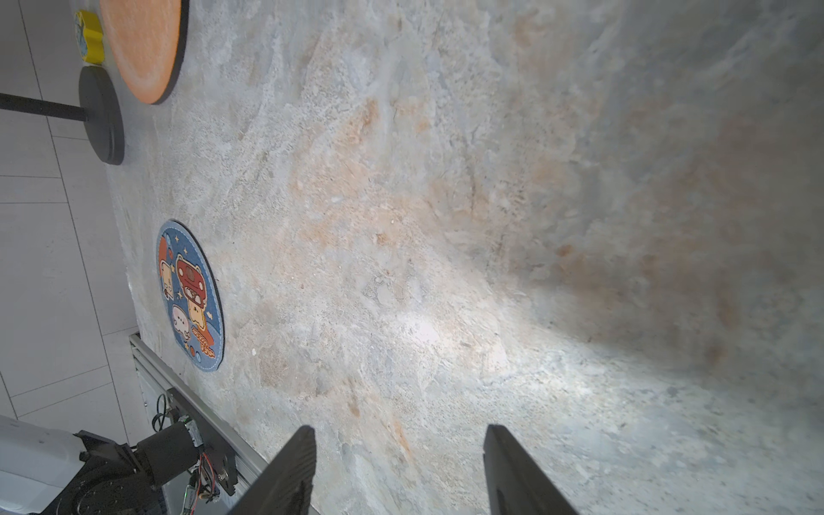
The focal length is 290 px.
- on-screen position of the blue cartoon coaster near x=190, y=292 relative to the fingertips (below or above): above
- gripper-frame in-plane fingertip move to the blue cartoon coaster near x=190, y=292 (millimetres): left: 265, down: 97
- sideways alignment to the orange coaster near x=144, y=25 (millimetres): left: 257
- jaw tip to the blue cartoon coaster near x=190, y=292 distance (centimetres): 37.3
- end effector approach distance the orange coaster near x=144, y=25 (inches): 11.4
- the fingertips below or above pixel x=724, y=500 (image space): above
